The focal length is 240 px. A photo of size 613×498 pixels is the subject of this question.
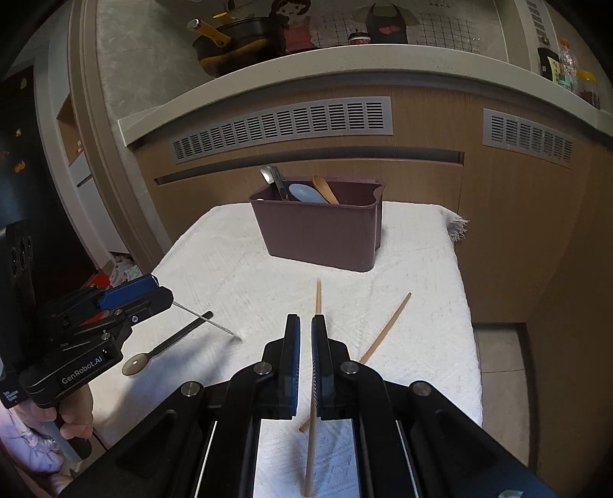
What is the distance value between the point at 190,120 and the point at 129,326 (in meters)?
0.569

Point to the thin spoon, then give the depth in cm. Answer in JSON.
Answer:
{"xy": [214, 323], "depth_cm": 29.0}

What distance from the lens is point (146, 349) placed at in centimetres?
26.7

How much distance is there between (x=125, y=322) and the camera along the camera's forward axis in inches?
4.64

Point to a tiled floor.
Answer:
[501, 383]

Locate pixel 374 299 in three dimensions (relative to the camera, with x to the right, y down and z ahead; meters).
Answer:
(0.086, 0.049, 0.284)

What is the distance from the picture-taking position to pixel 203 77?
78.7 cm

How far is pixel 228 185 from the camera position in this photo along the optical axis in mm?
584

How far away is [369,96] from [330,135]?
0.382 ft

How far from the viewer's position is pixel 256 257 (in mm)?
392

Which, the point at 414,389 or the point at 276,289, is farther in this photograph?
the point at 276,289

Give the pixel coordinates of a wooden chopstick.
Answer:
(312, 386)

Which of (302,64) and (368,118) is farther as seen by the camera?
(368,118)

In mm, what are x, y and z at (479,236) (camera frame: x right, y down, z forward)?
(414, -56, 450)

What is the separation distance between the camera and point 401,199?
1.545 feet

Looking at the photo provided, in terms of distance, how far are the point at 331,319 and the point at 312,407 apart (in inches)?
4.29

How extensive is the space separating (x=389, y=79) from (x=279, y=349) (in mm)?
465

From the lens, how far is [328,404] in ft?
0.220

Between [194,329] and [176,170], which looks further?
[176,170]

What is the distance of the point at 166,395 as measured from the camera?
21.1 centimetres
